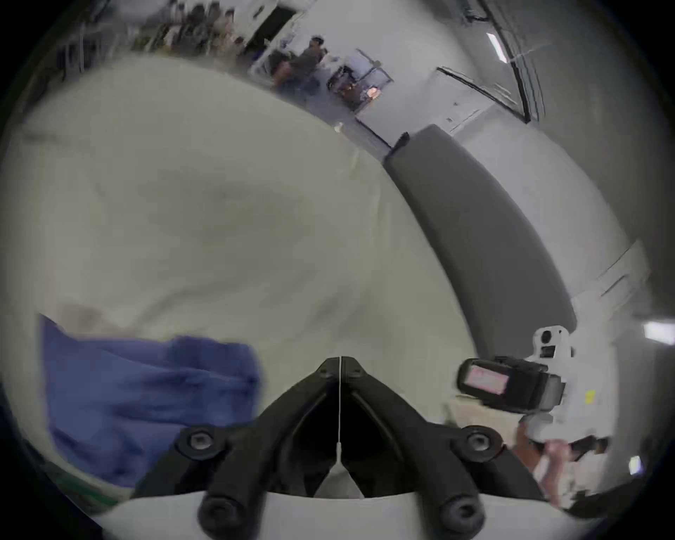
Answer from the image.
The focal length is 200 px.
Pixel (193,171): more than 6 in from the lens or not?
yes

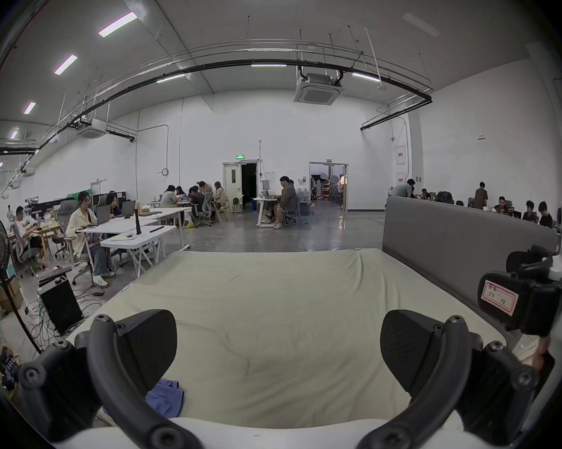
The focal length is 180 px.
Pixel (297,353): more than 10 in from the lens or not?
yes

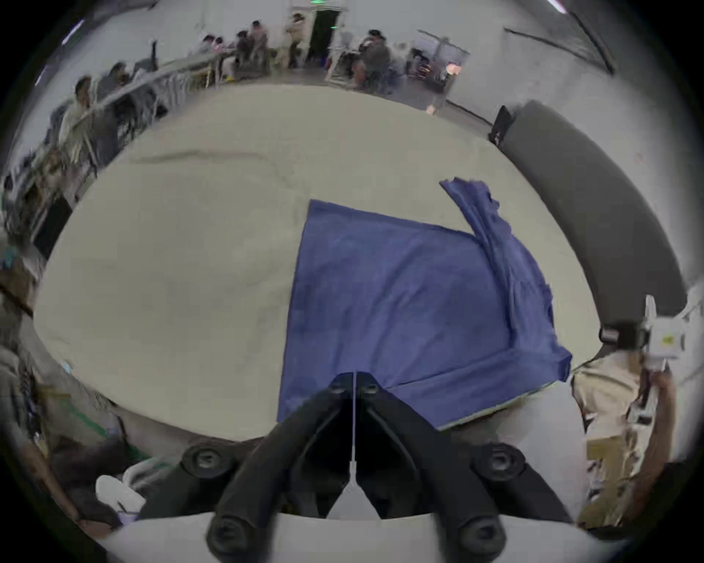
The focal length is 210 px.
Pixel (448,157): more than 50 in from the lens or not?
no

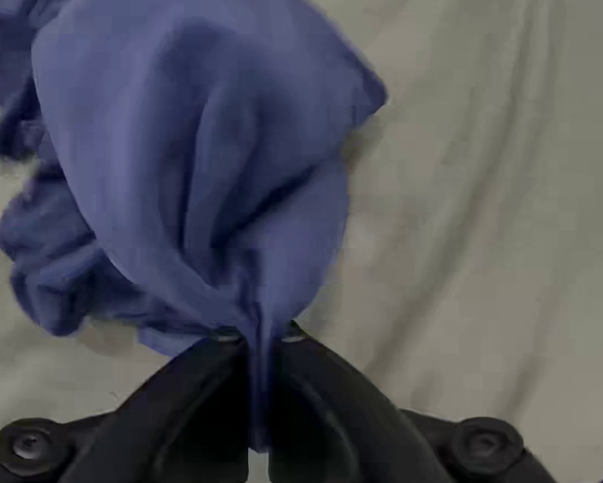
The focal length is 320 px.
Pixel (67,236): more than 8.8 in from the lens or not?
no

